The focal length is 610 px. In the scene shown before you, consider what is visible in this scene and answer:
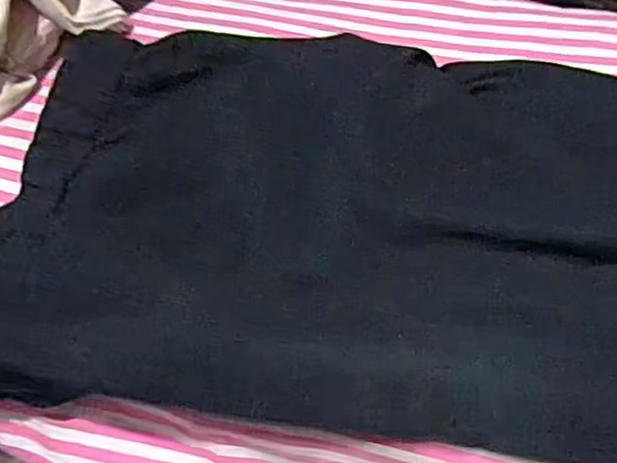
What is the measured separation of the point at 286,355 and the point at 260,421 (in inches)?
1.99

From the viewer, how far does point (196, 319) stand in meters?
0.46

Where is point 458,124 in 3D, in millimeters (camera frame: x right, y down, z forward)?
(115, -80, 449)

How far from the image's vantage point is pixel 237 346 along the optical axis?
45.1cm

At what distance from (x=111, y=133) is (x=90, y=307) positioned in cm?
13.0

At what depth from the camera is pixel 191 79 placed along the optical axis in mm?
493

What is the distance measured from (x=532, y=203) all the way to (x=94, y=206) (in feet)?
1.04

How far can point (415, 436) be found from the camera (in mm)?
399

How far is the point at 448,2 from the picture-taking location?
58.5 cm

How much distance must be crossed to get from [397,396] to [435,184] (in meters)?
0.15

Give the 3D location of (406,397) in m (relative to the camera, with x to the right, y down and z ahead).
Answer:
(0.069, 0.115, 0.405)

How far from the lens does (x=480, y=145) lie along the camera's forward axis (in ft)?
1.44

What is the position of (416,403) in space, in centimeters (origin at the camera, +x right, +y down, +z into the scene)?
(7.6, 11.8, 40.2)

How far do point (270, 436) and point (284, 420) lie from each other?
1.7 centimetres

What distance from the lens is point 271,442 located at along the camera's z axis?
1.439 feet

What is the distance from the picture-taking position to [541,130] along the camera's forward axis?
0.43 meters

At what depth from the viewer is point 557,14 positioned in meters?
0.54
